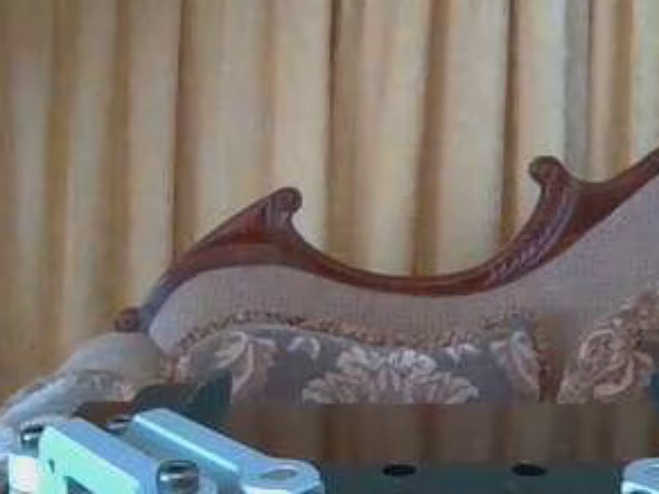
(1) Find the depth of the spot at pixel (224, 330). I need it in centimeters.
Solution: 165
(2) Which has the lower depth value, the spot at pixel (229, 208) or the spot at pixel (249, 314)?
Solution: spot at pixel (249, 314)
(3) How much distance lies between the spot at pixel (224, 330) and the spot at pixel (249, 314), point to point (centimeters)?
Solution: 6
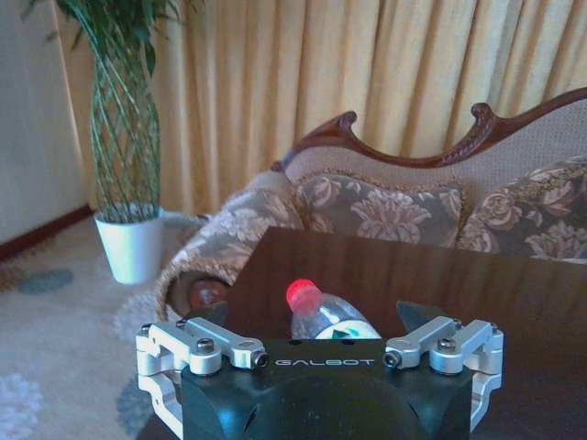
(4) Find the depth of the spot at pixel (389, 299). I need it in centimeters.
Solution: 42
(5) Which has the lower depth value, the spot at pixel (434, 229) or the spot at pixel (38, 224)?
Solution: spot at pixel (434, 229)
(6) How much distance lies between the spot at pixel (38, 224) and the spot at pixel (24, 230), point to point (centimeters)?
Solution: 10
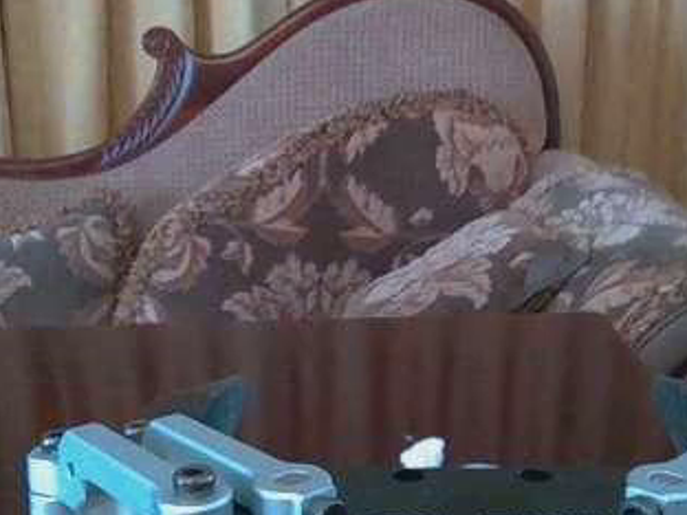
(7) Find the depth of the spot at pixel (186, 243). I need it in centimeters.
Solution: 152
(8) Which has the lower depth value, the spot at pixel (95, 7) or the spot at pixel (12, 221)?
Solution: spot at pixel (12, 221)
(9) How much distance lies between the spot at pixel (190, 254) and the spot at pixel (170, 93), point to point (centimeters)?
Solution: 41
